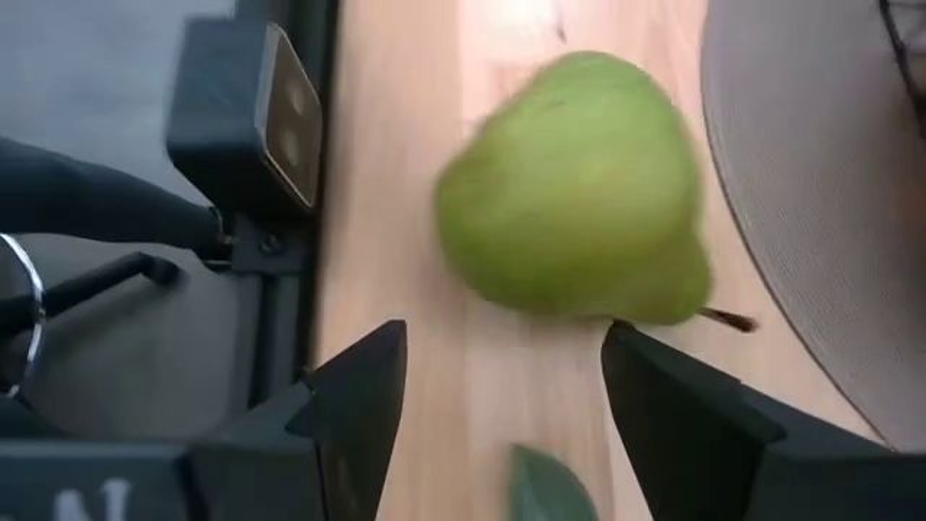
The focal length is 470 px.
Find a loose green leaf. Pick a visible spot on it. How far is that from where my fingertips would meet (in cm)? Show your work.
Where the fingertips would meet: at (510, 339), depth ≈ 10.9 cm
Loose green leaf: at (550, 485), depth ≈ 14.2 cm
Ahead = object depth - fingertip depth = 14.2 - 10.9 = 3.3 cm
Right of the fingertips ≈ 1.5 cm
Down from the fingertips ≈ 5.1 cm
Straight-line distance = √(ahead² + right² + down²) = √(3.3² + 1.5² + 5.1²) = 6.3 cm
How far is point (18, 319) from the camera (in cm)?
71.1
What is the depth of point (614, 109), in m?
0.112
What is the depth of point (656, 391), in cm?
8.0
